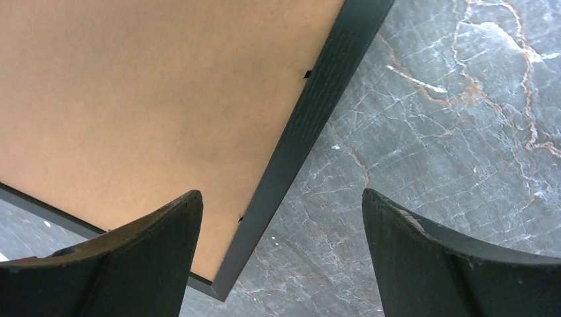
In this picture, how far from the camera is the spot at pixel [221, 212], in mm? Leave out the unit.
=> 209
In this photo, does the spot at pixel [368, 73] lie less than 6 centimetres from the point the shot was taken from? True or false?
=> False.
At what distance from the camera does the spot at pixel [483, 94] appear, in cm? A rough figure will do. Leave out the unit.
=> 14
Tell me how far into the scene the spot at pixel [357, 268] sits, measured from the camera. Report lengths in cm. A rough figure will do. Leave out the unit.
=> 24
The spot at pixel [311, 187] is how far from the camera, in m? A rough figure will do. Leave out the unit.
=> 0.20
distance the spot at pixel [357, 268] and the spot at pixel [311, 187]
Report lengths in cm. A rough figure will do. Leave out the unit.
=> 9
